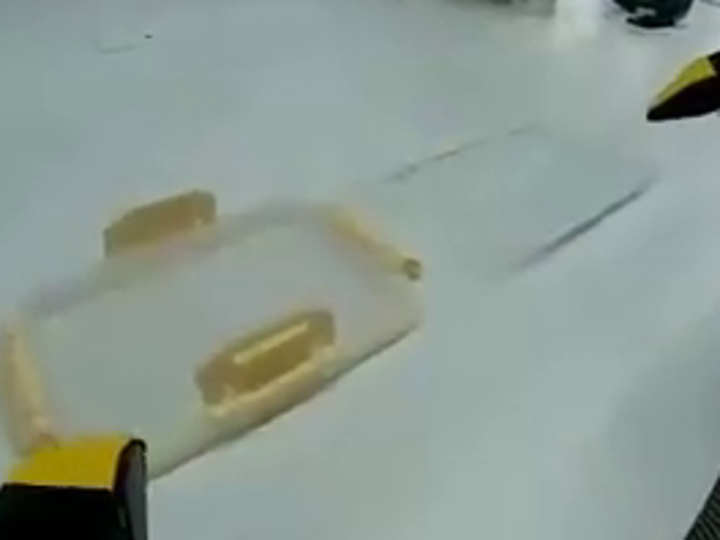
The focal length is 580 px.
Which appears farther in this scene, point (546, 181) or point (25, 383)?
point (546, 181)

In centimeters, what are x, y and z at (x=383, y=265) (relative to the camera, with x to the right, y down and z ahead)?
(1.2, -0.2, 29.4)

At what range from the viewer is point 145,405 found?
216mm

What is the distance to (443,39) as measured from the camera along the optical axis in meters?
0.606

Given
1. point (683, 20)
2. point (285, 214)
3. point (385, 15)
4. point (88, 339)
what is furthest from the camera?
point (683, 20)

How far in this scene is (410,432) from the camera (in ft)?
0.717

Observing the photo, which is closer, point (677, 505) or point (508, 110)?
point (677, 505)

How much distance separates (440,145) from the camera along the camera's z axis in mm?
400

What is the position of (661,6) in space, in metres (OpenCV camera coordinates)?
(0.536, -0.466, 0.858)

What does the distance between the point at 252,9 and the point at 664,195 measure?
1.674 ft

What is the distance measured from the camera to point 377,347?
25.2 cm

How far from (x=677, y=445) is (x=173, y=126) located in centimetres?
36.6

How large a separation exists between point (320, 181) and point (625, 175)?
22.4 cm

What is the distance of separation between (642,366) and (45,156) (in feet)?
1.244

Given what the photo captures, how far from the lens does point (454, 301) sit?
279 mm

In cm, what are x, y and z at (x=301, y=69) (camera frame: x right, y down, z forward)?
(-5.6, -17.6, 49.3)

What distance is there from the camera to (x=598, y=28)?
746mm

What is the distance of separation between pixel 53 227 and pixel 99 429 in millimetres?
139

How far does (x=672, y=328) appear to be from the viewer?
0.884ft

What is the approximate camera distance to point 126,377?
0.225m

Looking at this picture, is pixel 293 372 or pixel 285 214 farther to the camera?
pixel 285 214

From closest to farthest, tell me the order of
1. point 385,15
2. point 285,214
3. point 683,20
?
point 285,214 → point 385,15 → point 683,20

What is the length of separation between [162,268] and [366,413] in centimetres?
12.6
